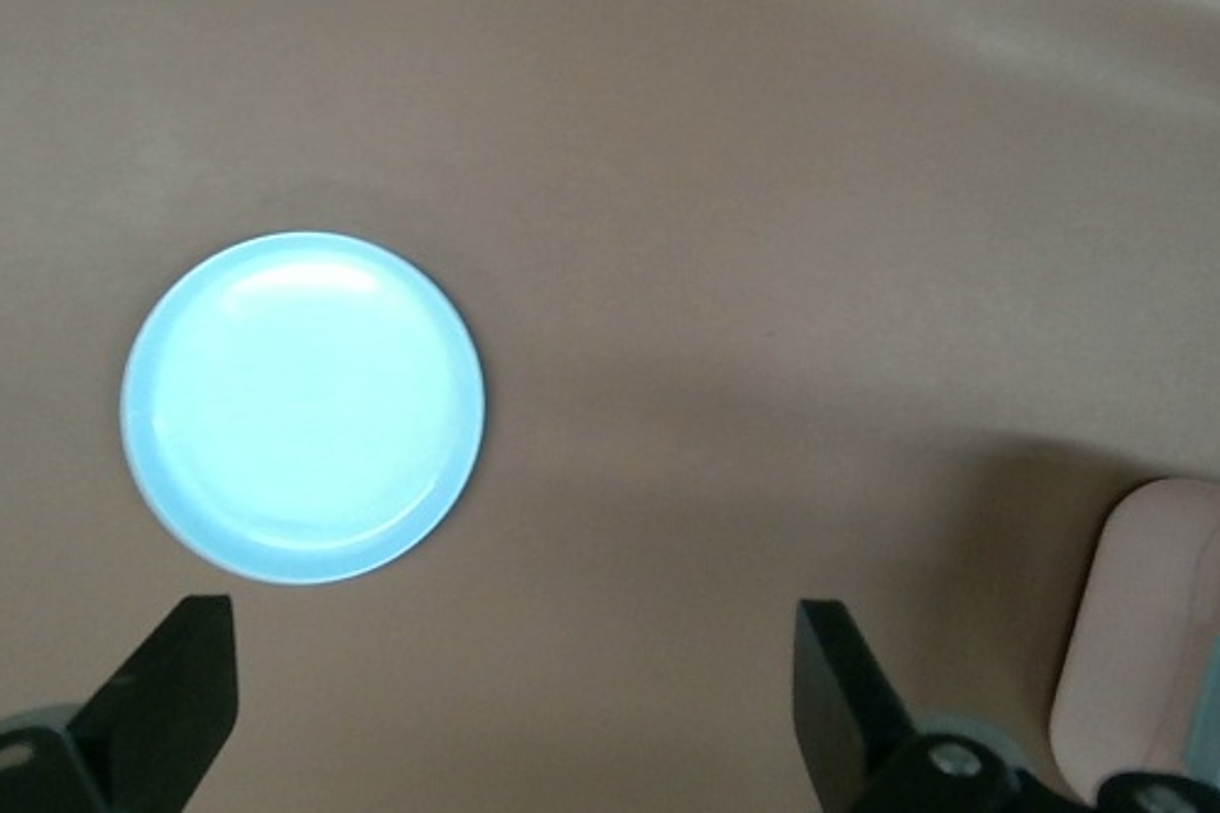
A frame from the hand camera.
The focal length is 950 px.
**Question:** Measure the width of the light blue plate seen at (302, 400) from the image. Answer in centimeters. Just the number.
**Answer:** 18.8

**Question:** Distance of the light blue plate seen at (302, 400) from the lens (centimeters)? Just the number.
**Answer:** 51.1

